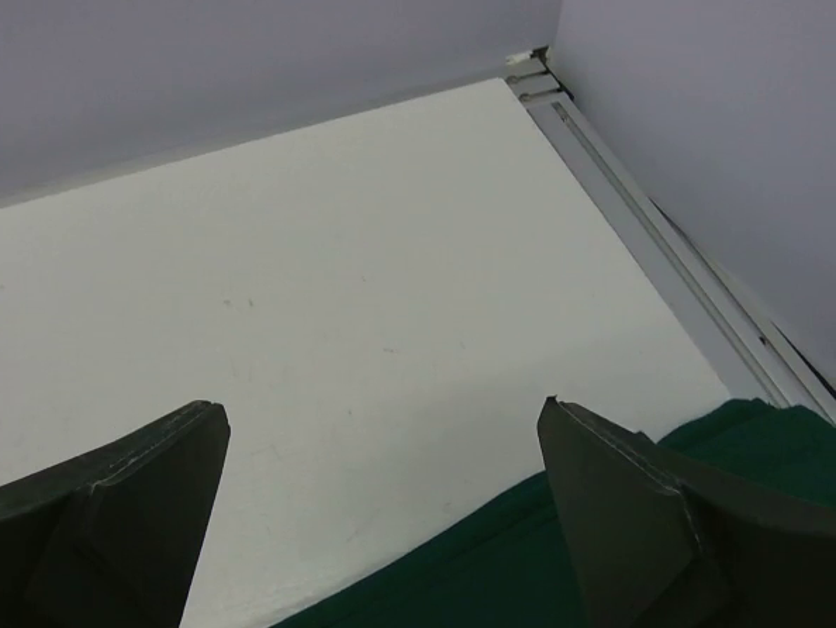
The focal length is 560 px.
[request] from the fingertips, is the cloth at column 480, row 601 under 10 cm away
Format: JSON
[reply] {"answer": false}
